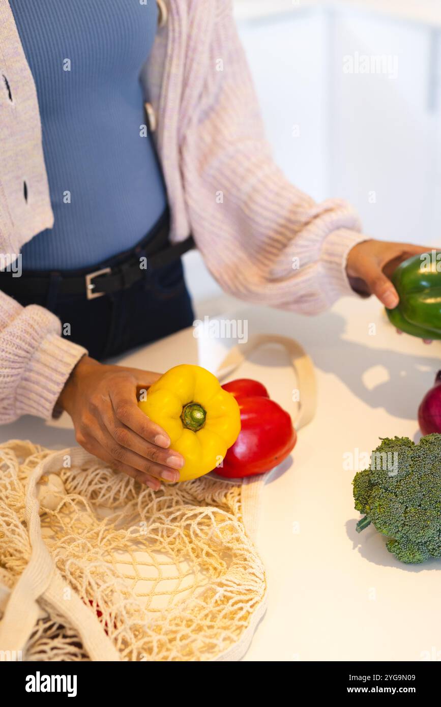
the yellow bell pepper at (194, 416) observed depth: 35.2 inches
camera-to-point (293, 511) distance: 36.1 inches
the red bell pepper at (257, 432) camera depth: 36.5 inches
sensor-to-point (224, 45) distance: 44.9 inches
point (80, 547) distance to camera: 34.1 inches
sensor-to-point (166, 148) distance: 44.9 inches
